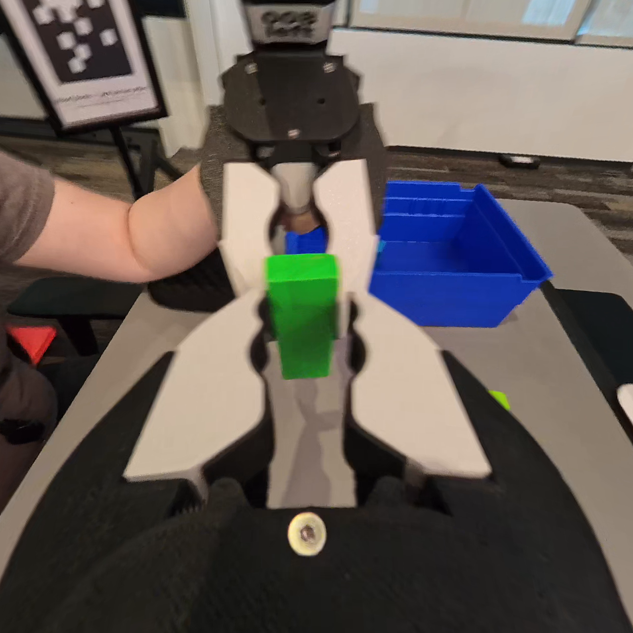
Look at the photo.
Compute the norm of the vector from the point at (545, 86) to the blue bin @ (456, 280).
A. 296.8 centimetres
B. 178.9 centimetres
A
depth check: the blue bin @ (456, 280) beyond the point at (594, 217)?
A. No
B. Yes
A
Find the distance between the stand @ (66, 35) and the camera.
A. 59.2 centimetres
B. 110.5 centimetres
A
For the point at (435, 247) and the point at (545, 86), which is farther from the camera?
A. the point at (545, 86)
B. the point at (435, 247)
A
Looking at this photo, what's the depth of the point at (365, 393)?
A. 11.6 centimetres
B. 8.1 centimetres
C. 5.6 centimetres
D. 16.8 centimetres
B
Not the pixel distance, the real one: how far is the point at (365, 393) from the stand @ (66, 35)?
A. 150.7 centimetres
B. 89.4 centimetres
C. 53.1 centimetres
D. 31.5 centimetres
B
